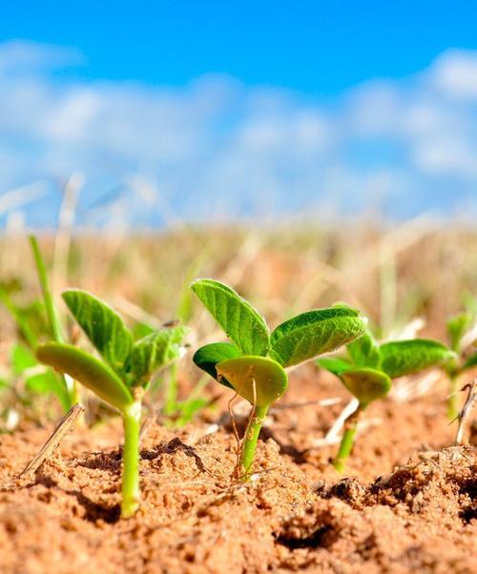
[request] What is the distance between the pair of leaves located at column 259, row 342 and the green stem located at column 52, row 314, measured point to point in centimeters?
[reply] 11.5 centimetres
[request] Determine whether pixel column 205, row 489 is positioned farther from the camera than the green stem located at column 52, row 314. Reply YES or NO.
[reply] NO
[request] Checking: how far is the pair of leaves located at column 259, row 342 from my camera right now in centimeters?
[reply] 24.3 centimetres
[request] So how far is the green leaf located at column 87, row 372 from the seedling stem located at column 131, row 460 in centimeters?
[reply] 2.2 centimetres
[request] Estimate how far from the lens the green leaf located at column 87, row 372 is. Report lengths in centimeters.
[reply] 21.9 centimetres
